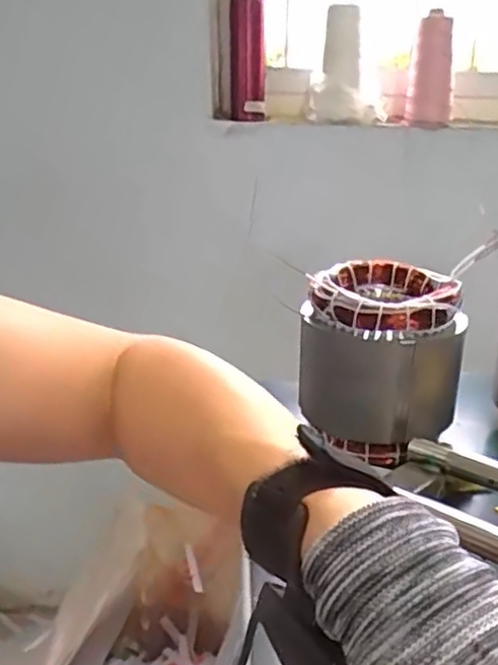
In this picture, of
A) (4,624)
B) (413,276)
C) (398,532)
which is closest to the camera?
(398,532)

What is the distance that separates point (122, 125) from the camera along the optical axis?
2032 mm

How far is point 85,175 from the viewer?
85.18 inches

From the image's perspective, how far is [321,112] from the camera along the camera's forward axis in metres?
1.101

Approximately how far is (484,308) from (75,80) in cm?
161.3

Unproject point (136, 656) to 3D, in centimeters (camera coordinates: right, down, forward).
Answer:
(-19.1, 55.1, 112.6)

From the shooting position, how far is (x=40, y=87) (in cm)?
206.0

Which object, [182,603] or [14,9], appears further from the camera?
[14,9]

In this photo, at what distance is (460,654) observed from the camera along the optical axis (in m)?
0.162

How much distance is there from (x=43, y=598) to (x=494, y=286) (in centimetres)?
119.2

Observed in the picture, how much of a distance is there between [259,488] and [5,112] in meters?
2.145

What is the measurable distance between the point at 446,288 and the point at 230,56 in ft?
2.145

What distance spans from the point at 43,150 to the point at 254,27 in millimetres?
1279

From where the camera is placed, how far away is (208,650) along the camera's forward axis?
108.6 centimetres

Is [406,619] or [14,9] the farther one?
[14,9]

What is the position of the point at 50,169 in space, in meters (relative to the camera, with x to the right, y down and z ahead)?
(-0.608, -0.498, 2.178)

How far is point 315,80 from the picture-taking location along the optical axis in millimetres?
1095

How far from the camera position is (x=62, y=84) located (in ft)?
6.673

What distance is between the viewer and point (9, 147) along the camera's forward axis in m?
2.182

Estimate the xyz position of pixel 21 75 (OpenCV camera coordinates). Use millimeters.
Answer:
(-649, -734, 2061)

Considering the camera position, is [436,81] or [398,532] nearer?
[398,532]

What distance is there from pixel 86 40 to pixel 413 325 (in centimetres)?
165.6

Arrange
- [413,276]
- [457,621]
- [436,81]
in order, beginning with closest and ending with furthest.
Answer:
[457,621], [413,276], [436,81]
